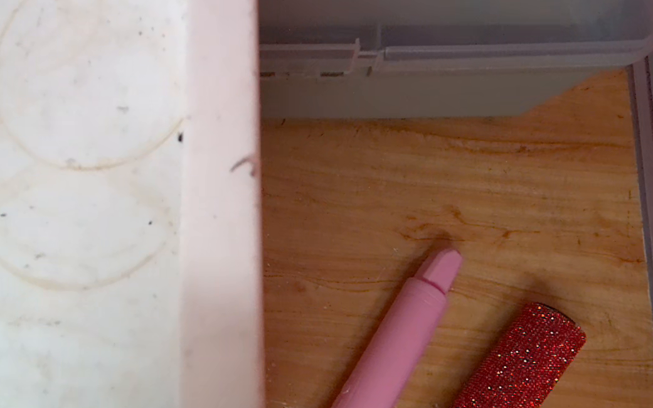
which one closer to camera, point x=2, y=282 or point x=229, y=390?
Point x=229, y=390.

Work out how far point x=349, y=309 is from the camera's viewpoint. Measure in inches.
13.7 in.

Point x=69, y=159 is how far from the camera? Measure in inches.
4.0 in.

